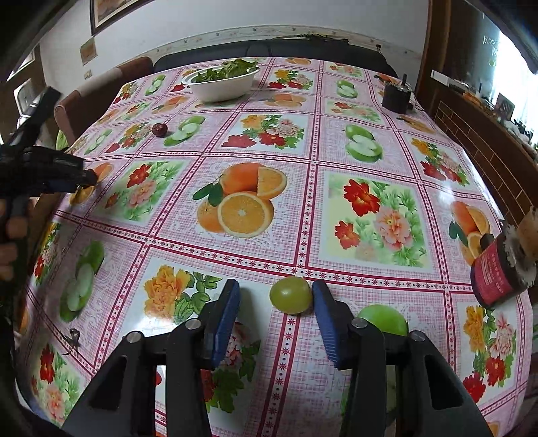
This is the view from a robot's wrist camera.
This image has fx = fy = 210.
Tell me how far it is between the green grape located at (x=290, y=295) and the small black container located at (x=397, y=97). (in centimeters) Roughly 42.1 centimeters
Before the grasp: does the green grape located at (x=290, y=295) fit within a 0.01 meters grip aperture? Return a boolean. False
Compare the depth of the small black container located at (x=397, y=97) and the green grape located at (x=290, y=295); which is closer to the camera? The green grape
